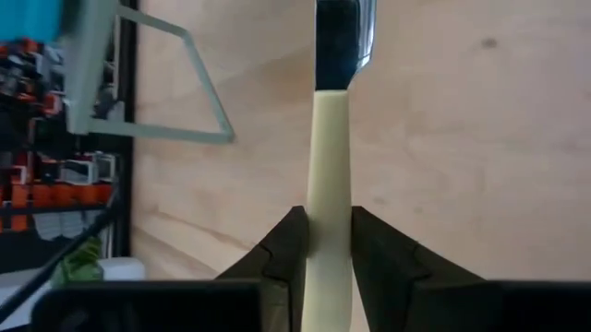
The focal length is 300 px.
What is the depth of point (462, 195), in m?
0.175
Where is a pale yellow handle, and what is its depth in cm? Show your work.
Pixel: (327, 294)
Edge pixels: (306, 210), (350, 212)
Size in the image = √((350 - 306)² + (212 - 210)²) = 44 px
Real size ≈ 1.4 cm
Depth = focal length · real size / size in the image = 300 · 1.4 / 44 = 9.5 cm
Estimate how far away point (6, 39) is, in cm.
21.5
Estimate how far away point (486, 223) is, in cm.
16.5
